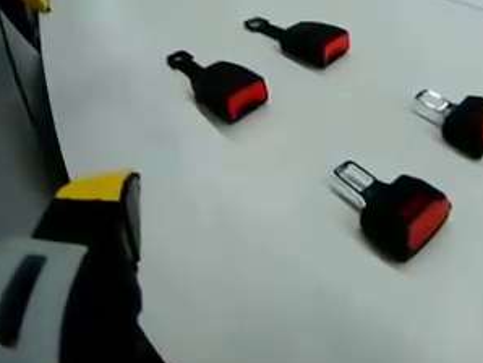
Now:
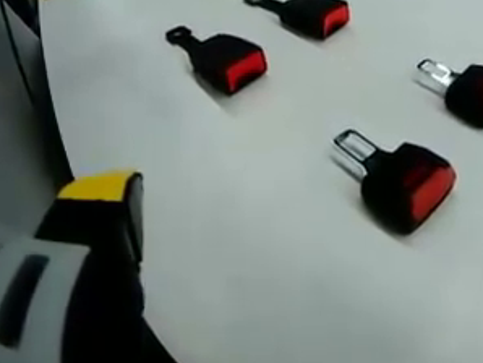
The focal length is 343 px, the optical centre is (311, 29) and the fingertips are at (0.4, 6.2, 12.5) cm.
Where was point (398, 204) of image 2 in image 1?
[395, 234]
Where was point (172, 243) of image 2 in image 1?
[173, 263]
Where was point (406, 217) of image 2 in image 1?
[402, 247]
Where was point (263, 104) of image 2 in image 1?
[264, 133]
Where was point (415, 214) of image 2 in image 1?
[411, 244]
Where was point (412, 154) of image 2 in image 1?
[409, 186]
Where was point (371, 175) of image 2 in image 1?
[370, 206]
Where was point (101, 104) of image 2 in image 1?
[102, 127]
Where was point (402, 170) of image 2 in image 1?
[399, 201]
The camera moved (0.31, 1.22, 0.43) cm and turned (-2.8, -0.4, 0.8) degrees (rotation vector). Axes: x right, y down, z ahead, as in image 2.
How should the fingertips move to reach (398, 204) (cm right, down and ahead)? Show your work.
Same point in image 1: (395, 234)
Lens distortion: too large to triangulate
Depth ≈ 17.5 cm
Right of the camera ≈ 5.0 cm
Down from the camera ≈ 10.1 cm
From the fingertips = (right, down, depth) - fingertips = (5.0, 10.1, 17.5) - (0.4, 6.2, 12.5) = (4.6, 3.9, 5.0) cm
Would the fingertips close on that exact spot? no
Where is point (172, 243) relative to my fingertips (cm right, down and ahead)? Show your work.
Same point in image 1: (173, 263)
Lens distortion: too large to triangulate
Depth ≈ 17.2 cm
Right of the camera ≈ -8.7 cm
Down from the camera ≈ 13.5 cm
From the fingertips = (right, down, depth) - fingertips = (-8.7, 13.5, 17.2) - (0.4, 6.2, 12.5) = (-9.1, 7.3, 4.7) cm
Would the fingertips close on that exact spot? no
